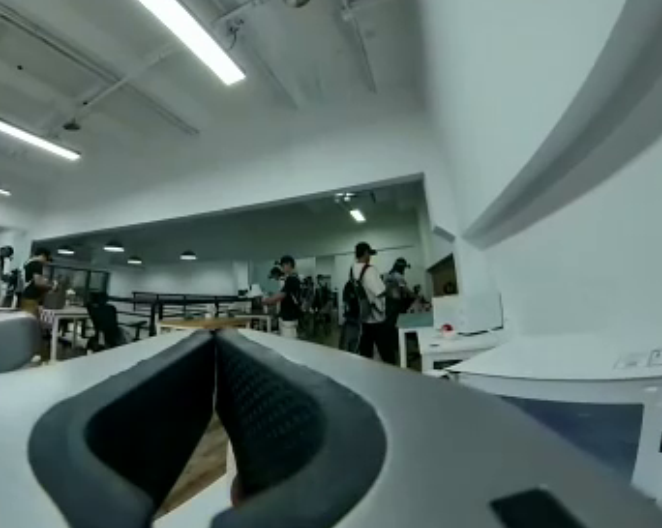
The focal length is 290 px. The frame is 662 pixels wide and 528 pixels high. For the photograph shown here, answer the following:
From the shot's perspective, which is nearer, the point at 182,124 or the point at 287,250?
the point at 182,124

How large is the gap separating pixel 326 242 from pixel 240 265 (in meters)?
1.535

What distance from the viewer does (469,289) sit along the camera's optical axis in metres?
2.595

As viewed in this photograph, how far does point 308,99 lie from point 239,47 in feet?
3.404

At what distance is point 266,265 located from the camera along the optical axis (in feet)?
16.575

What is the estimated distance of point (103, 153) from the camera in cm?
371.1

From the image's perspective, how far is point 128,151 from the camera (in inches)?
143.53

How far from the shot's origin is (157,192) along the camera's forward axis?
11.338 ft

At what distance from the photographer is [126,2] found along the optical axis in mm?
1285

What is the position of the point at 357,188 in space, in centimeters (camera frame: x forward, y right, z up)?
(290.4, 27.4, 71.9)

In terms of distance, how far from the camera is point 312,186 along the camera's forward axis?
2.943 meters

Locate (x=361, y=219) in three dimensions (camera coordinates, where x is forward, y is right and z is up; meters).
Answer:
(5.206, 0.525, 0.744)

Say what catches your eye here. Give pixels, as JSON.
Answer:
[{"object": "microwave", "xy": [622, 428]}]

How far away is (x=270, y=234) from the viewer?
5.092m

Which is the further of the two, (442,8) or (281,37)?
(281,37)

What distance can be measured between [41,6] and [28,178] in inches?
178.46

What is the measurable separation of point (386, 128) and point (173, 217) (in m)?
2.757

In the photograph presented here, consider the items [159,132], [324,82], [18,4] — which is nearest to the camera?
[18,4]
